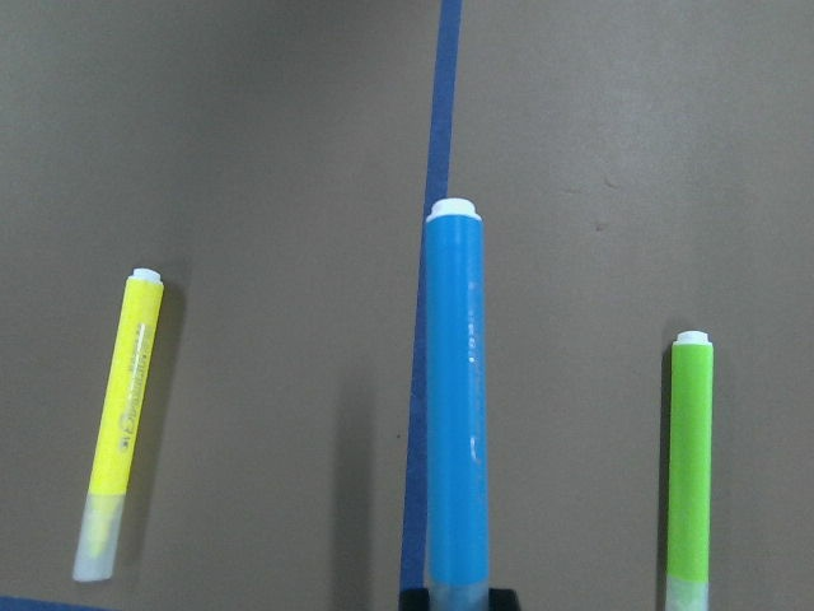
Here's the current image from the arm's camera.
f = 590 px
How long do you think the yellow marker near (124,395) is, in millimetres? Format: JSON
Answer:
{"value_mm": 135}
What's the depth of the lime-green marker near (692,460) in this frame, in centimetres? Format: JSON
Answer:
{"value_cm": 23.3}
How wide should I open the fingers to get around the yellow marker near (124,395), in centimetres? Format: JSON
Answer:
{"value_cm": 1.6}
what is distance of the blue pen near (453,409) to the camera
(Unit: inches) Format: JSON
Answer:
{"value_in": 5.8}
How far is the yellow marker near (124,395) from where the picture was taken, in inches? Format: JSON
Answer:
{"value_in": 10.1}
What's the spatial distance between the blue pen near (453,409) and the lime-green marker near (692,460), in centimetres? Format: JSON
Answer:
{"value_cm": 13.8}
